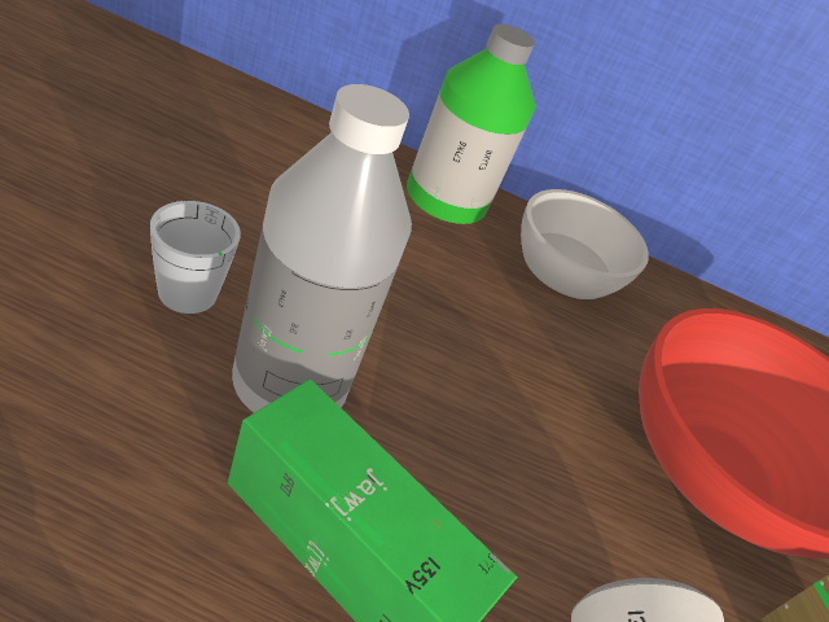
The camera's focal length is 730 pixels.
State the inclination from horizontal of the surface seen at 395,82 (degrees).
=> 90°
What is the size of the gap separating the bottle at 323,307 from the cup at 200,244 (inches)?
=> 1.1 inches
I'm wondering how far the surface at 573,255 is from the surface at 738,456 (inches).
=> 7.5 inches
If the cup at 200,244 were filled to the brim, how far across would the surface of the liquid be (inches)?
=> 1.7 inches
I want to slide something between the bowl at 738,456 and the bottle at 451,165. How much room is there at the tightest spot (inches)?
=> 6.6 inches
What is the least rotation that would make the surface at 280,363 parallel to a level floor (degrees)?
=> 90°
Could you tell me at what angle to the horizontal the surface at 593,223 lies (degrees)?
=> 72°
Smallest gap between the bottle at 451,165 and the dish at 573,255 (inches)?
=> 1.0 inches
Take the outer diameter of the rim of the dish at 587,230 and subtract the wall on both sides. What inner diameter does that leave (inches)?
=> 3.6 inches
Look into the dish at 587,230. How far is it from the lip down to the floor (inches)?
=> 1.3 inches
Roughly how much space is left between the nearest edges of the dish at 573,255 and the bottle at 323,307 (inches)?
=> 6.8 inches
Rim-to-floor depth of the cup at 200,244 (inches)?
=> 1.9 inches
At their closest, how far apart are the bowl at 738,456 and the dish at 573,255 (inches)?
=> 2.4 inches
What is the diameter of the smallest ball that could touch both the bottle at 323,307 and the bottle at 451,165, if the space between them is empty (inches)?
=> 6.7 inches
